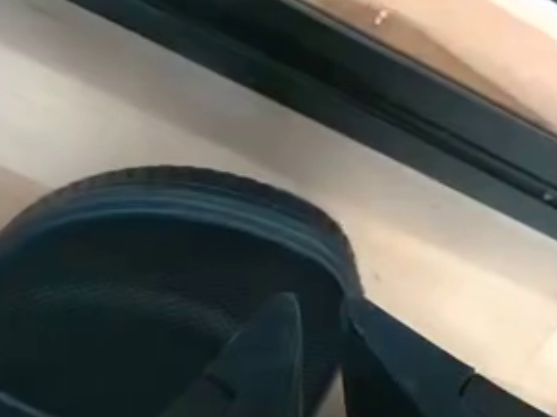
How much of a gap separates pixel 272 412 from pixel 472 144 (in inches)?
3.75

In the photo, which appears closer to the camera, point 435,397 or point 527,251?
point 435,397

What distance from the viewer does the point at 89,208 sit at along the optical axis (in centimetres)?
14.2

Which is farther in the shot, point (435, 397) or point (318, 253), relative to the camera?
point (318, 253)

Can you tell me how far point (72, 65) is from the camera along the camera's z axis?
0.15 meters

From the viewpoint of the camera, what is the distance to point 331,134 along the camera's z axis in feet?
0.51

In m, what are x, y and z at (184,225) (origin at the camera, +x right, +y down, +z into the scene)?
(-0.022, 0.004, 0.141)

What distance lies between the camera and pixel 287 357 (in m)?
0.08

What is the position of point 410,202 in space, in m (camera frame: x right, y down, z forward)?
(0.034, -0.001, 0.160)

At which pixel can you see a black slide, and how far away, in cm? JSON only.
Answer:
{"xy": [146, 257], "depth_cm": 14.3}

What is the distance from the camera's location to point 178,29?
134mm

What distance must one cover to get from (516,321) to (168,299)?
9.7 cm

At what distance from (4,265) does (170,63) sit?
6.3 cm

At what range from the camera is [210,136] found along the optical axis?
15.6 centimetres

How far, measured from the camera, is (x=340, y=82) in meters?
0.14

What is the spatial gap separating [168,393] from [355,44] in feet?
0.31

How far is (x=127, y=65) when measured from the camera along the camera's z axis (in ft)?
0.49

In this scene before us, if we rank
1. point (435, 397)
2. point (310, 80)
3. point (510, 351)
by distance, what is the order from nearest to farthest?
point (435, 397) → point (310, 80) → point (510, 351)
